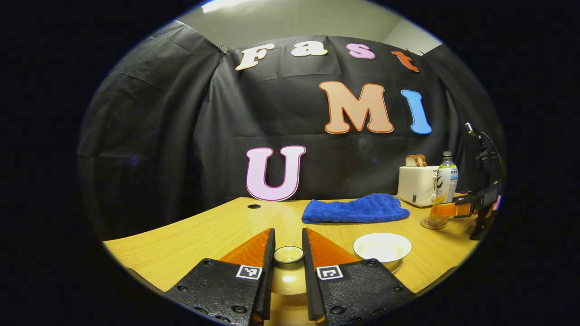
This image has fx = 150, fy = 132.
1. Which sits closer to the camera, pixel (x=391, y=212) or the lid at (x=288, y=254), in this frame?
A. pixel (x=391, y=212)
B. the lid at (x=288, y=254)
B
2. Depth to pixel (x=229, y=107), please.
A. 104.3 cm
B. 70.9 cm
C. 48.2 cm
B
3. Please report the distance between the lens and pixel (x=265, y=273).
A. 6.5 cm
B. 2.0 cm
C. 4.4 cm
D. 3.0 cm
A
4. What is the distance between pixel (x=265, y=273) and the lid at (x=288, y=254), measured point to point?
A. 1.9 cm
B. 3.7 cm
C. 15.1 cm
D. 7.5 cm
B
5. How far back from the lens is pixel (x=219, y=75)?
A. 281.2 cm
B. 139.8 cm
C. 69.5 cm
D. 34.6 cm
C
